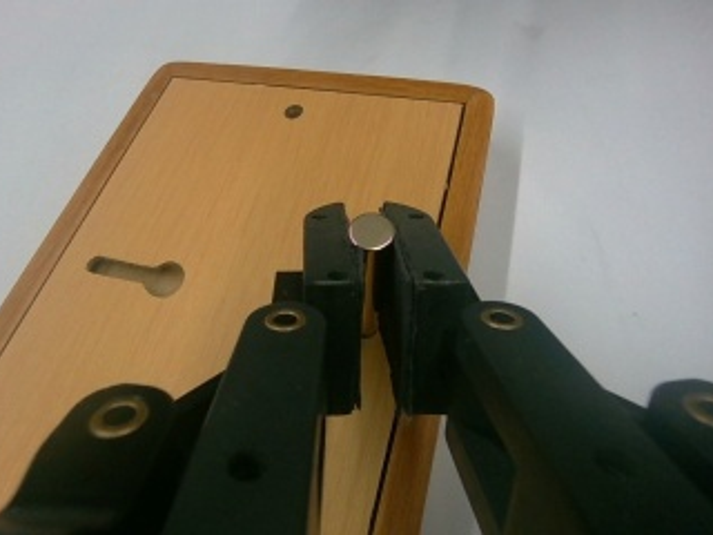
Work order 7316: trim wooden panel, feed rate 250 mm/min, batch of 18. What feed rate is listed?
The listed feed rate is 250 mm/min.

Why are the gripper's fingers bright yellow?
They aren't yellow; the gripper's fingers are black.

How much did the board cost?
Can't tell from the photo.

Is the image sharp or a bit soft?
A bit soft and grainy.

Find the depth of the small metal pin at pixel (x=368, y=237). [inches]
approximately 3.7 inches

